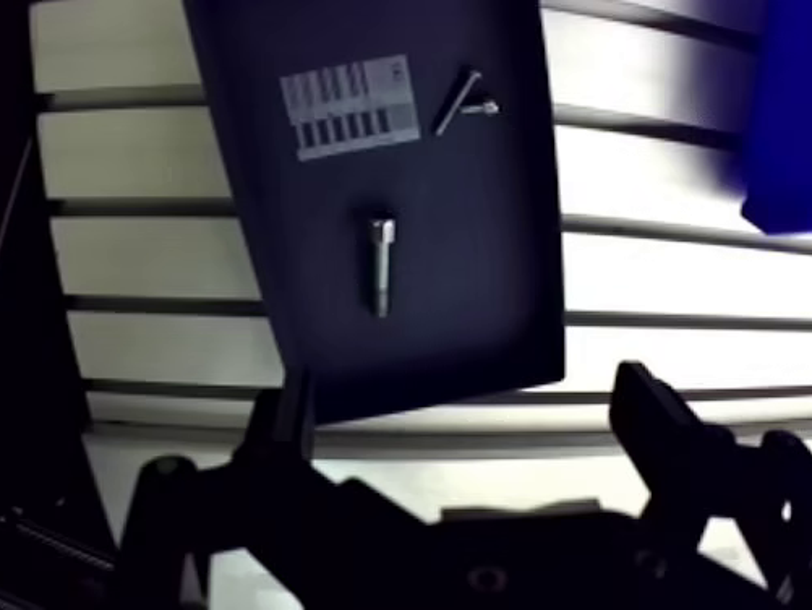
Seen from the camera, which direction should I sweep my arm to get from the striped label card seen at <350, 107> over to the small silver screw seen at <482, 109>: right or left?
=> right
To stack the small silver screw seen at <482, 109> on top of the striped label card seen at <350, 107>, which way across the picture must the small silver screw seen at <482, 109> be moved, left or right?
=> left
